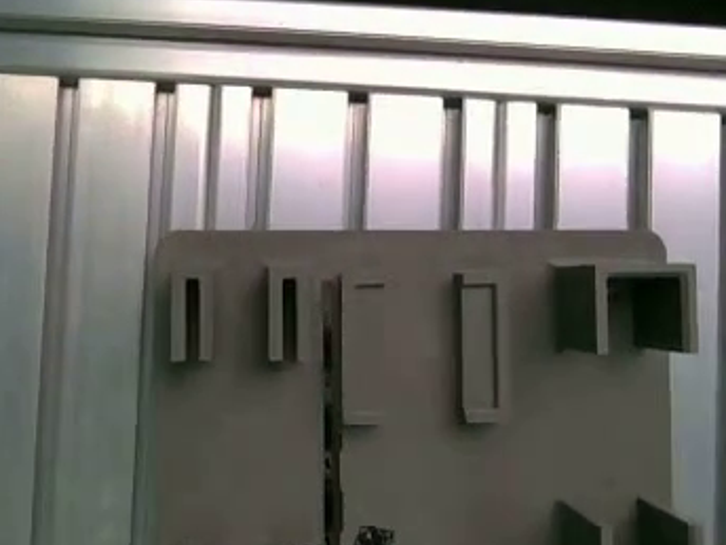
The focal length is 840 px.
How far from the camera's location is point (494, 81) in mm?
351

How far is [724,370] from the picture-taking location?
36.6 centimetres

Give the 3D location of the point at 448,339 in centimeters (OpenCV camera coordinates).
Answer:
(3.3, 2.6, 34.0)

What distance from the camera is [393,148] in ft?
1.133

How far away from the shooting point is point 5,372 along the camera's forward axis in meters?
0.322

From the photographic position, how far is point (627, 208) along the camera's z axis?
1.179ft

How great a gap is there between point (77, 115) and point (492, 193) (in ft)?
0.568

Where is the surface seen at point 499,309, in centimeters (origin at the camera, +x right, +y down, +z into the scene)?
(5.2, 1.4, 33.1)

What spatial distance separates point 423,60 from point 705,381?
0.580 feet

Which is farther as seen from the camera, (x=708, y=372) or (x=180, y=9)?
(x=708, y=372)

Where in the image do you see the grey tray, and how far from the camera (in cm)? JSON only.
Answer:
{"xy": [239, 486], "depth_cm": 32.9}

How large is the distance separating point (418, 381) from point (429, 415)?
14 millimetres

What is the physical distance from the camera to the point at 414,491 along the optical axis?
0.338 metres

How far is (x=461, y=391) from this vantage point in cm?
33.3

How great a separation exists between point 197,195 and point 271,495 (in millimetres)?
122

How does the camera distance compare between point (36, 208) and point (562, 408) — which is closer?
point (36, 208)

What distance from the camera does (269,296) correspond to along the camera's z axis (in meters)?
0.308

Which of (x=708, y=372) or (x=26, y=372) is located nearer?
(x=26, y=372)
